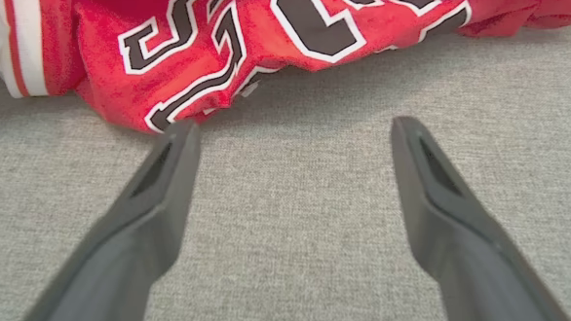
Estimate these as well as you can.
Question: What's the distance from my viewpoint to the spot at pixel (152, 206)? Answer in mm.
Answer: 84 mm, roughly.

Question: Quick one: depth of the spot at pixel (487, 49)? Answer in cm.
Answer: 23.9 cm from the camera.

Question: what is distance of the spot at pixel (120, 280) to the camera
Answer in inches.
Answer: Around 2.9 in.

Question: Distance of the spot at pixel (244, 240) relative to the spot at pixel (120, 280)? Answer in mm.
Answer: I'd say 118 mm.

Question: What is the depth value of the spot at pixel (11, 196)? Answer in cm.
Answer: Around 20.8 cm.

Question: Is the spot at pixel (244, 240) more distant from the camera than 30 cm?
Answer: No.

